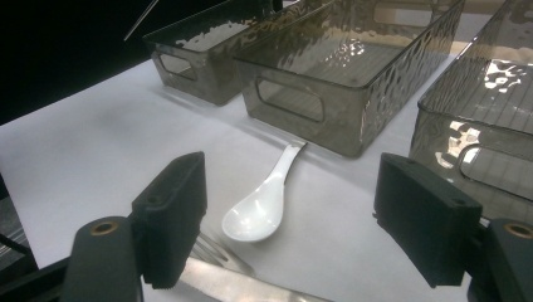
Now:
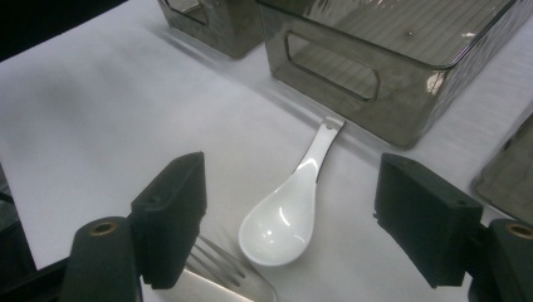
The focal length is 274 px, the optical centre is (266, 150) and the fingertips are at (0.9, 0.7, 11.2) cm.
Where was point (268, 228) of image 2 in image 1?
[246, 217]
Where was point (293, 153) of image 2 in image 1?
[265, 167]
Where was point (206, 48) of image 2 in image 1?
[195, 99]
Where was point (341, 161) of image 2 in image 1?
[304, 171]
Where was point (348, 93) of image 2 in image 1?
[305, 118]
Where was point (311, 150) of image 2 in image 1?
[279, 162]
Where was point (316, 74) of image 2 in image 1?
[280, 108]
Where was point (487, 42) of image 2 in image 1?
[397, 75]
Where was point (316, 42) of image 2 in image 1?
[278, 83]
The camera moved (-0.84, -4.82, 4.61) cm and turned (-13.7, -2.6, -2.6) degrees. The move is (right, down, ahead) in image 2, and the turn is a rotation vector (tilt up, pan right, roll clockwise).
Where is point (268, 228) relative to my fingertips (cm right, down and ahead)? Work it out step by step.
Match in image 1: (246, 217)
Lens distortion: small
Corrected for the turn = (246, 217) rotated by (13.7, 2.6, 2.6) degrees = (257, 149)
Disparity in y = 149 − 228 = -79 px
Pixels from centre = 149 − 150 = -1 px
Depth = (focal length × move down − pixels from centre × move ahead) / disparity = (274 × (-4.82) − (-1) × 4.61) / (-79) = (-1320.68 − (-4.61)) / (-79) = -1316.07 / (-79) = 16.7 cm
Right of the camera = (x − centre x) × depth / focal length = (268 − 266) × 16.7 / 274 = 0.1 cm
Down from the camera = (y − centre y) × depth / focal length = (228 − 150) × 16.7 / 274 = 4.8 cm
From the fingertips = (right, down, depth) − fingertips = (0.1, 4.8, 16.7) − (0.9, 0.7, 11.2) = (-0.8, 4.1, 5.5) cm
Between the fingers? no
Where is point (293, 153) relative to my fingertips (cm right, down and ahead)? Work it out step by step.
Match in image 1: (265, 167)
Lens distortion: small
Corrected for the turn = (265, 167) rotated by (13.7, 2.6, 2.6) degrees = (278, 101)
Disparity in y = 101 − 153 = -52 px
Pixels from centre = 101 − 150 = -49 px
Depth = (focal length × move down − pixels from centre × move ahead) / disparity = (274 × (-4.82) − (-49) × 4.61) / (-52) = (-1320.68 − (-225.89)) / (-52) = -1094.79 / (-52) = 21.1 cm
Right of the camera = (x − centre x) × depth / focal length = (293 − 266) × 21.1 / 274 = 2.1 cm
Down from the camera = (y − centre y) × depth / focal length = (153 − 150) × 21.1 / 274 = 0.2 cm
From the fingertips = (right, down, depth) − fingertips = (2.1, 0.2, 21.1) − (0.9, 0.7, 11.2) = (1.2, -0.5, 9.9) cm
Between the fingers? no
